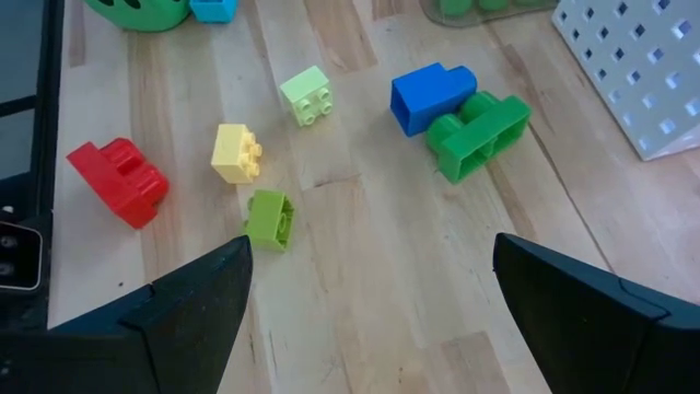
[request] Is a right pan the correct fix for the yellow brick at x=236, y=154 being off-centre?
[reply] No
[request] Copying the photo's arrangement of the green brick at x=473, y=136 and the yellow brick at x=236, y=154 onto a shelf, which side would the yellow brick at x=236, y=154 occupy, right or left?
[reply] Left
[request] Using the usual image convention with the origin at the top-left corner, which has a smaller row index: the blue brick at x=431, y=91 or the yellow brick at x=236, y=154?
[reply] The blue brick
